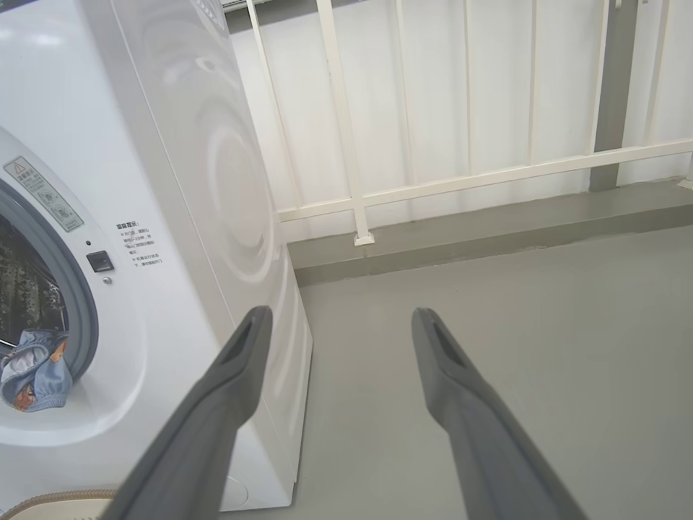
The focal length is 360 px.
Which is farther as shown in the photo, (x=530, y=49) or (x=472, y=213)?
(x=472, y=213)

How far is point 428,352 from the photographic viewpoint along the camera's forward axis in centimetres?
9.3

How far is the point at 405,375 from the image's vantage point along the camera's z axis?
2.587 ft

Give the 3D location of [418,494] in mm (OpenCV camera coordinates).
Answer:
(114, 371, 537)

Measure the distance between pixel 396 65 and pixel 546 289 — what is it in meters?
0.83

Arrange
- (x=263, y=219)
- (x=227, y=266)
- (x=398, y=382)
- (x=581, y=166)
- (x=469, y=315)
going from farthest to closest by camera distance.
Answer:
(x=581, y=166)
(x=469, y=315)
(x=398, y=382)
(x=263, y=219)
(x=227, y=266)

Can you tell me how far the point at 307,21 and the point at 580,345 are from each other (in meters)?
1.16

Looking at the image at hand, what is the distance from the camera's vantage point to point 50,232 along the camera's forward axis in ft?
1.18

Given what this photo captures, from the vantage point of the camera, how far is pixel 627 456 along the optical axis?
1.751 ft

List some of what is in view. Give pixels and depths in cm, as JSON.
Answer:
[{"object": "white railing", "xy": [475, 179], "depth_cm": 129.1}, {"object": "garment", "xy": [35, 368], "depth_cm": 41.5}]

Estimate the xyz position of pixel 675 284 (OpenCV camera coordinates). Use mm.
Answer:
(833, 63, 906)

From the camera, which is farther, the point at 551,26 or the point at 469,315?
the point at 551,26

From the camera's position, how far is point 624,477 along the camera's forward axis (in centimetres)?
50.5

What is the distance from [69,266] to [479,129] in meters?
1.25

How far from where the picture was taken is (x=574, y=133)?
4.173 feet

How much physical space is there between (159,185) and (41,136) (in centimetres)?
10.3

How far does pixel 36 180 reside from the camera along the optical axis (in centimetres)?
33.5

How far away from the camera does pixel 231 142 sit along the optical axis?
0.56 meters
